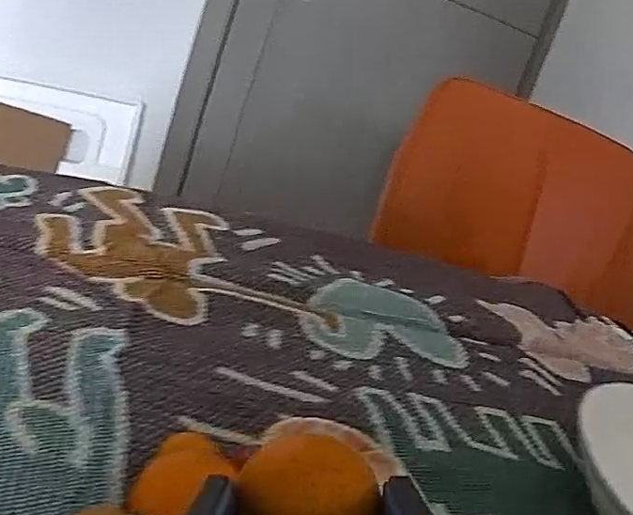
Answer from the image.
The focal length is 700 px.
which one is more distant pixel (204,167) or pixel (419,404)
Answer in a sentence. Of pixel (204,167) and pixel (419,404), the one sitting further away is pixel (204,167).
If I drew a straight line from pixel (554,335) to pixel (557,441), how long would it be (m)? Tell me briefly. The distance from pixel (554,335) to pixel (557,441) is 0.17 meters.
I'd like the distance from the camera to pixel (554,335). In m, please. Tell me briefly. Judging by eye, pixel (554,335) is 0.54 meters from the camera.
What's the 3D distance pixel (225,39) to pixel (170,134) (m)? Tell me briefly. Pixel (225,39) and pixel (170,134) are 0.27 meters apart.
Verify: pixel (557,441) has smaller depth from the camera than pixel (278,102). Yes or no? Yes.
please estimate depth for pixel (225,39)
In m, please. Tell me briefly. In camera coordinates, pixel (225,39) has a depth of 1.64 meters.
